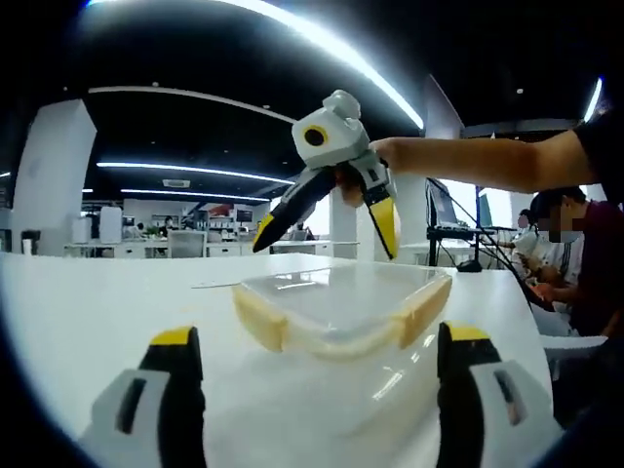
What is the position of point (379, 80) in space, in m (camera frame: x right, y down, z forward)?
(0.735, -1.769, 1.813)

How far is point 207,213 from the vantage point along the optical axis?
17.023ft

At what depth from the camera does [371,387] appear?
12.7 centimetres

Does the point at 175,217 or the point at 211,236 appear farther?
the point at 175,217

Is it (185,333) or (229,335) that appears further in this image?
(229,335)

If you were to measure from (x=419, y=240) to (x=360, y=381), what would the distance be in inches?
201.36

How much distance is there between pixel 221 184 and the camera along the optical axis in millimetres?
5631

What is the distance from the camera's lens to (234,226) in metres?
5.355

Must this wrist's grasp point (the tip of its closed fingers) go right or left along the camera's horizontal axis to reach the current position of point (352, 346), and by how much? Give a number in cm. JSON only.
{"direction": "right", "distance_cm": 1.8}

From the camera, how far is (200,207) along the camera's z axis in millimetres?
5606

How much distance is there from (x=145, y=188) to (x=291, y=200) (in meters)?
6.800

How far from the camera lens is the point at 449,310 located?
0.865 ft

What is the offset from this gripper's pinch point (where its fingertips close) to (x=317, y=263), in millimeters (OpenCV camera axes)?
(7, 81, 744)

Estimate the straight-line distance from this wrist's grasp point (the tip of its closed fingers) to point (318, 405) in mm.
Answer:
76

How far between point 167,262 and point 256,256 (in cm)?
49.7

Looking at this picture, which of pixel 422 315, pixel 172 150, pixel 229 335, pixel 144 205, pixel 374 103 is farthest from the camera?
pixel 144 205

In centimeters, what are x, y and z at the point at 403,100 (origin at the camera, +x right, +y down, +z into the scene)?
(116.0, -176.4, 214.9)

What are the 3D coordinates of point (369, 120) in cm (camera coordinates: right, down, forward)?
(94.3, -201.4, 319.8)

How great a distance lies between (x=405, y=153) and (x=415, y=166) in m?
0.025

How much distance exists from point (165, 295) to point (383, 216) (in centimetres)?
41.3

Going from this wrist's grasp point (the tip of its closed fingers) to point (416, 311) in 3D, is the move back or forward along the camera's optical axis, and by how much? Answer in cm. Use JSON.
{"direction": "back", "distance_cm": 2.6}

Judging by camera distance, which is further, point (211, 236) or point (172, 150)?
point (172, 150)

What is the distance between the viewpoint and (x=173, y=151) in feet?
11.077

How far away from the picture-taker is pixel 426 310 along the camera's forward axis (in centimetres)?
10.9

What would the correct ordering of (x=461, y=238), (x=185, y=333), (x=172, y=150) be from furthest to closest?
(x=172, y=150) > (x=461, y=238) > (x=185, y=333)

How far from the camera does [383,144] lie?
25.8cm

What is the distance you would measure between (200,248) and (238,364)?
7.172 feet
